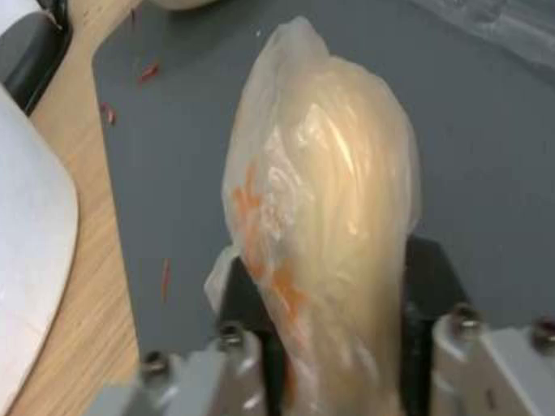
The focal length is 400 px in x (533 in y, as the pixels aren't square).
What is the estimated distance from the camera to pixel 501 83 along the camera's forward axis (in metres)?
0.162

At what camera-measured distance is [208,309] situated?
19.2 cm

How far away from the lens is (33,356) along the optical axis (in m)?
0.226

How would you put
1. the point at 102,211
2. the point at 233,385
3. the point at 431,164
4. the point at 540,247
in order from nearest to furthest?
1. the point at 233,385
2. the point at 540,247
3. the point at 431,164
4. the point at 102,211

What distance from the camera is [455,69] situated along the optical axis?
0.178 metres

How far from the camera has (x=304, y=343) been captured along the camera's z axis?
95mm

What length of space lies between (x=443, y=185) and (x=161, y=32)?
0.282m

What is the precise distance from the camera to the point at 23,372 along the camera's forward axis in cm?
22.1

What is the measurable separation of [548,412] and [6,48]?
592 millimetres

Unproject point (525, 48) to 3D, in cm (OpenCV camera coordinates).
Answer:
(10.3, -5.0, 15.8)

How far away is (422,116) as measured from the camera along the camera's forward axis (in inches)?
6.95

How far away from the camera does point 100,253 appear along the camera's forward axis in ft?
0.847

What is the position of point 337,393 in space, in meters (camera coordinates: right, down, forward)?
(0.015, 0.034, 0.095)

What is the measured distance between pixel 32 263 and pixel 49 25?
32.2cm

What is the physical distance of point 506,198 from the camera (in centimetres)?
14.3

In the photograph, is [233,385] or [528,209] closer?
[233,385]

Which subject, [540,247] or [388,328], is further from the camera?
[540,247]

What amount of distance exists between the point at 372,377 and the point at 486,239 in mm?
73

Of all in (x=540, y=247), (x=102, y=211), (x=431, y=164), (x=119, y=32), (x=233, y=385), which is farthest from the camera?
(x=119, y=32)

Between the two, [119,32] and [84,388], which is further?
[119,32]

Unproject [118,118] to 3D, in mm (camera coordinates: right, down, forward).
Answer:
(-127, -54, 324)

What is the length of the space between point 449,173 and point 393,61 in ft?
0.205
